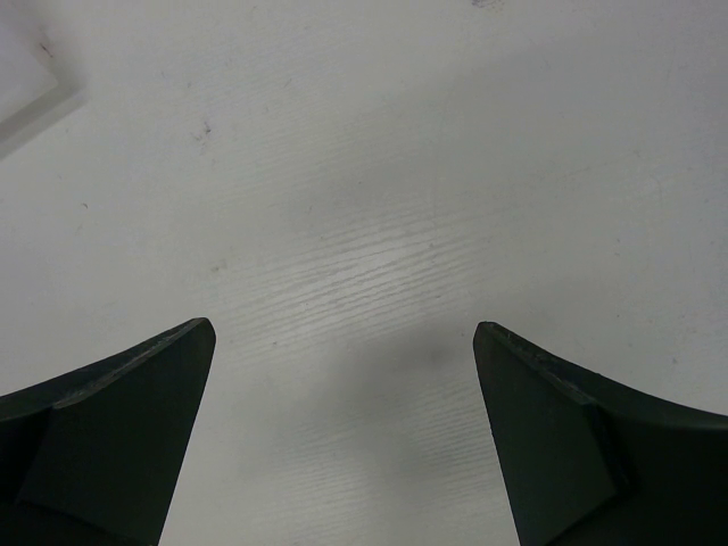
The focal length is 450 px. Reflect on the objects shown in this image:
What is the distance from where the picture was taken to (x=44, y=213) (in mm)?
294

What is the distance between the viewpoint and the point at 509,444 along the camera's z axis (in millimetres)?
117

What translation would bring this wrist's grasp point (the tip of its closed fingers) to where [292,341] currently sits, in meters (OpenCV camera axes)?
(-0.035, 0.021, 0.121)

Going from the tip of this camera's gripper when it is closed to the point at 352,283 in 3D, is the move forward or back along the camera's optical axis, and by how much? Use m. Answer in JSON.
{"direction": "forward", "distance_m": 0.120}

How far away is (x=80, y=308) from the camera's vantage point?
28.6 centimetres

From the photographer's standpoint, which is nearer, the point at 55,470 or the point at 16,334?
the point at 55,470

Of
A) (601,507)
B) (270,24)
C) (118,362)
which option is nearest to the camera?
(601,507)

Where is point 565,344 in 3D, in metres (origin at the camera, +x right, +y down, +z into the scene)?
(0.119, 0.037, 0.254)

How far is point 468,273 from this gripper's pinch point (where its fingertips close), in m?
0.135

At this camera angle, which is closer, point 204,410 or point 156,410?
point 156,410

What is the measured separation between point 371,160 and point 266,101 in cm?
7.9

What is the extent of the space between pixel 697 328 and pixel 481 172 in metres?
0.150

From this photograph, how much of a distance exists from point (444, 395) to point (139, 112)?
0.875ft

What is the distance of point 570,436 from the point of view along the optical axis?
0.273 ft

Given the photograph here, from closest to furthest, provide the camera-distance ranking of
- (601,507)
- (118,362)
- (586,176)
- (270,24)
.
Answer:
(601,507), (118,362), (586,176), (270,24)

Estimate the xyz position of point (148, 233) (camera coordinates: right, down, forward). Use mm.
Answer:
(-136, -30, 285)

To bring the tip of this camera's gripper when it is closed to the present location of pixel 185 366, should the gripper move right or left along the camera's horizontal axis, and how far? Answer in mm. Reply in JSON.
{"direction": "left", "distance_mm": 45}

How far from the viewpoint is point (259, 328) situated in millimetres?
273

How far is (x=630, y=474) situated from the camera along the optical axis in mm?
65

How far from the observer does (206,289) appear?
0.914 feet

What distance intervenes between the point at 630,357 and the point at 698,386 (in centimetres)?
3.9

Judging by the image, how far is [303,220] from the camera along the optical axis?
0.275m

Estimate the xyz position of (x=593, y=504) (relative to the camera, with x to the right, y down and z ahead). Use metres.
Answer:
(0.040, 0.039, 0.076)

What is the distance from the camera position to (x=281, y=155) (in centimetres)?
28.0

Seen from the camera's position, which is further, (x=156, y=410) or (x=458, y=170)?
(x=458, y=170)

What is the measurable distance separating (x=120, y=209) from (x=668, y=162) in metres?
0.339

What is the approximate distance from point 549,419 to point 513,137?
8.47 inches
